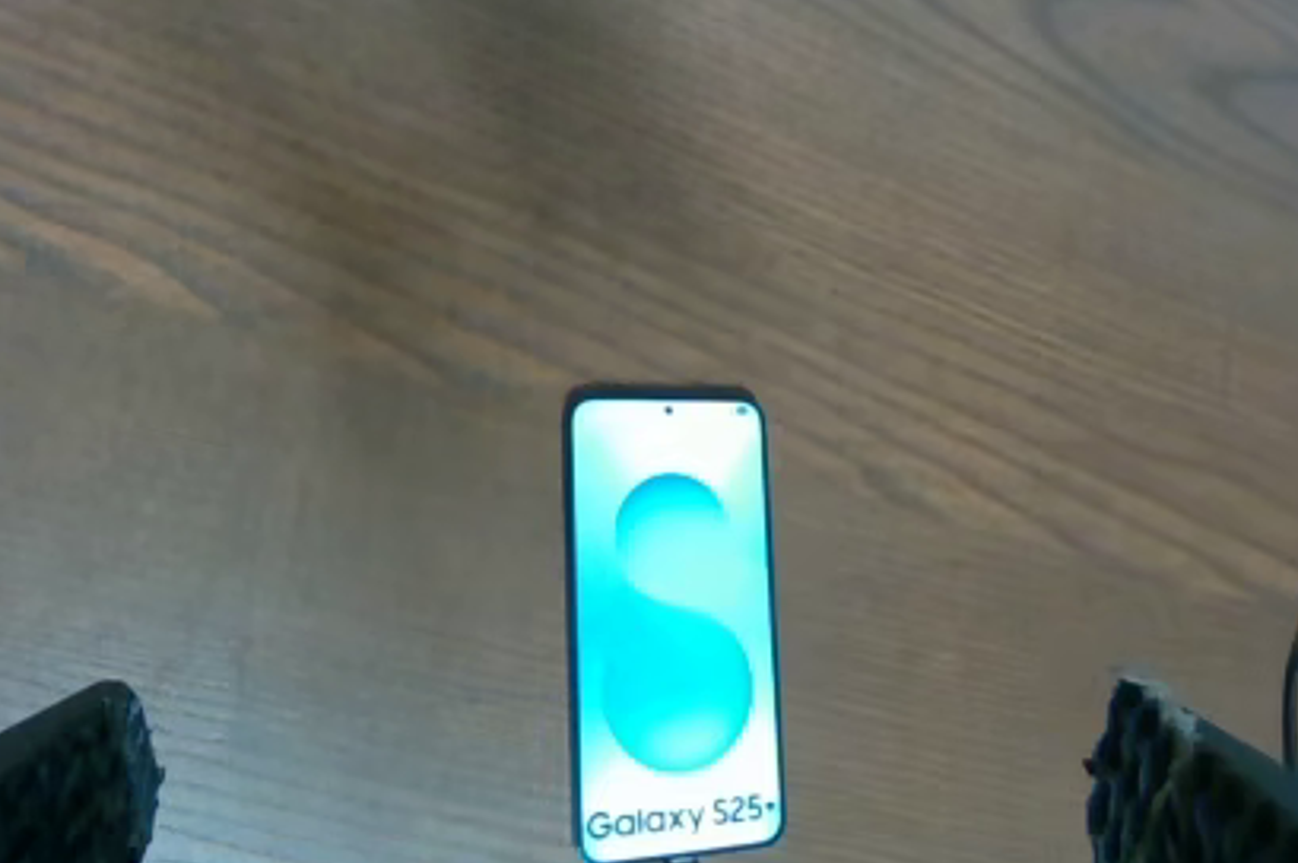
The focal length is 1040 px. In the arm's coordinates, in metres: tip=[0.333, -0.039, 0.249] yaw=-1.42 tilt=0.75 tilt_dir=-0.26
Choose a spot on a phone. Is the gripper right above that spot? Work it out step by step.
Phone: pixel (668, 442)
Spot straight below the gripper: (362, 657)
Error right in the picture ≈ 0.100 m
Error up in the picture ≈ 0.075 m
Picture right, in the arm's axes = (cos(yaw), sin(yaw)) = (cos(-1.42), sin(-1.42)) = (0.150, -0.989)
Picture up, in the arm's axes = (-sin(yaw), cos(yaw)) = (0.989, 0.150)
Move = error right × picture right + error up × picture up = 0.100 × (0.150, -0.989) + 0.075 × (0.989, 0.150) = (0.089, -0.088) m
Goal = tip + move = (0.333, -0.039) + (0.089, -0.088) = (0.422, -0.127) m
Length of the move = √(0.089² + (-0.088)²) = 0.125 m
Lined up (within 0.02 m)? 0.125 ≥ 0.02, so no
